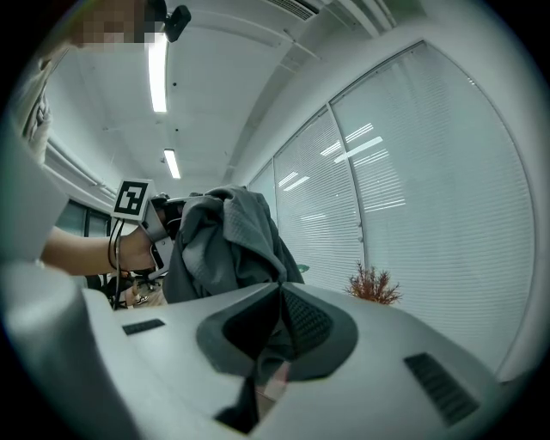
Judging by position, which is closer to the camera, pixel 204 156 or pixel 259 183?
pixel 259 183

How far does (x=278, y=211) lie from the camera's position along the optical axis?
1.725 m

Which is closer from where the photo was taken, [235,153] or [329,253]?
[329,253]

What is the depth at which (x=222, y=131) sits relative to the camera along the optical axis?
7.846 ft

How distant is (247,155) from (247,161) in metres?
0.228

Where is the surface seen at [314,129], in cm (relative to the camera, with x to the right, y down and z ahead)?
(38.0, -92.2, 116.9)

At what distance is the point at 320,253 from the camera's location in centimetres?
111.6

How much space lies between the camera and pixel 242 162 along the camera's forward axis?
310.8 centimetres

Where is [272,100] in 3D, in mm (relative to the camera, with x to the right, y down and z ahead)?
(-83, -2121, 1856)

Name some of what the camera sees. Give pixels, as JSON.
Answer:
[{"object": "garment", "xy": [228, 241]}]

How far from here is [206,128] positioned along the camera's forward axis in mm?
2219

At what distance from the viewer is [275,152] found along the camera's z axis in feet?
5.789

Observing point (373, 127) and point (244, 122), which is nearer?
point (373, 127)

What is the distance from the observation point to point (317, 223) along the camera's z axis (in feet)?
3.809

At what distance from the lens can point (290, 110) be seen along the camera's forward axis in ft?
4.864

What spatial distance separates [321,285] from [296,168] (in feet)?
4.079

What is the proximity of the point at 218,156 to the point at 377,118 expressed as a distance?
3589mm

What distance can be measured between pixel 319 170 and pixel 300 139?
20.80 inches
